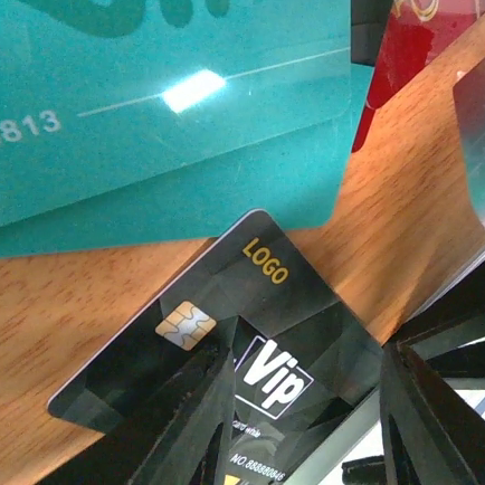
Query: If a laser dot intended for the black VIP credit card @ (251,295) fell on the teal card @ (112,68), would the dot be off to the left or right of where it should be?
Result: left
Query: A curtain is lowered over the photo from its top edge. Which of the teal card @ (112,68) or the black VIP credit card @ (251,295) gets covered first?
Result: the teal card
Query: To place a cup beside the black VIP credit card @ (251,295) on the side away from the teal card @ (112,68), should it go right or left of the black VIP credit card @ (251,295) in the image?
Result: right
